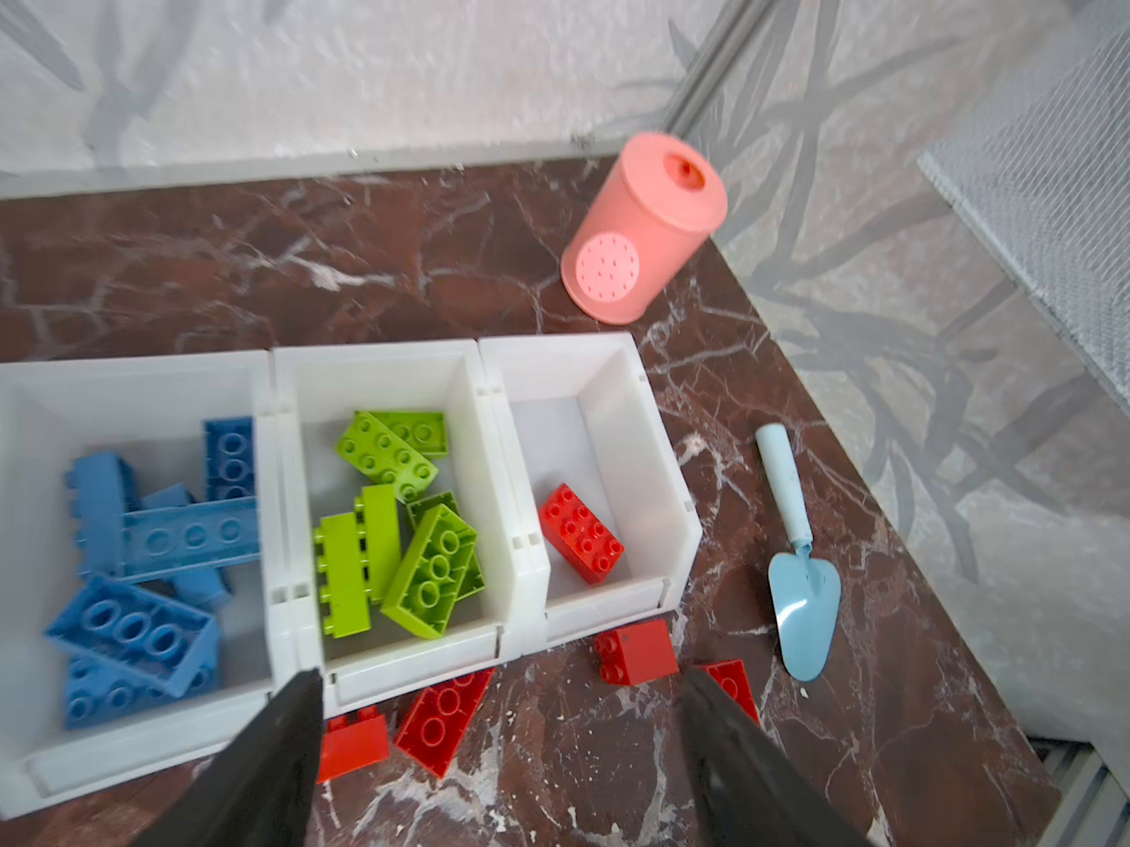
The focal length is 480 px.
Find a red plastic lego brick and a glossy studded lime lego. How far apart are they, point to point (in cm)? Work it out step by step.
Red plastic lego brick: pixel (591, 547), depth: about 33.6 cm
Glossy studded lime lego: pixel (372, 447), depth: about 31.4 cm
Difference in the image plane: about 16.2 cm
Depth difference = 33.6 - 31.4 = 2.2 cm
Total distance = sqrt(difference in the image plane^2 + depth difference^2) = sqrt(16.2^2 + 2.2^2) = 16.3 cm
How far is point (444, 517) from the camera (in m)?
0.297
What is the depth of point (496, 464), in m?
0.281
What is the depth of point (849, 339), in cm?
52.3
